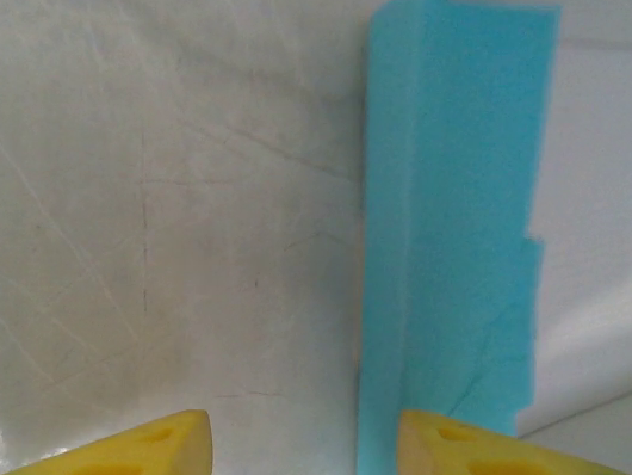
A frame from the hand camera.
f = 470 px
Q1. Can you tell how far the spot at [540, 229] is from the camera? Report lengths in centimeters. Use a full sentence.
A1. Measured from the camera, the spot at [540, 229] is 14.8 centimeters away.

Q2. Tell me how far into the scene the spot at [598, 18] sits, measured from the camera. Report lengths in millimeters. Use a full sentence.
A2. The camera is separated from the spot at [598, 18] by 140 millimeters.

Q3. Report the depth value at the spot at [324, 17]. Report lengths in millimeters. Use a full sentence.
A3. The z-distance from the camera to the spot at [324, 17] is 101 millimeters.

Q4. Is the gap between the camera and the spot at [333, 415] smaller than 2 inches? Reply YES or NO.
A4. NO

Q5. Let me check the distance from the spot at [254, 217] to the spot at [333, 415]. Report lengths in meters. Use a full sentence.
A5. The real-world distance between the spot at [254, 217] and the spot at [333, 415] is approximately 0.059 meters.

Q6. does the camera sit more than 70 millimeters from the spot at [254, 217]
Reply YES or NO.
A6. YES

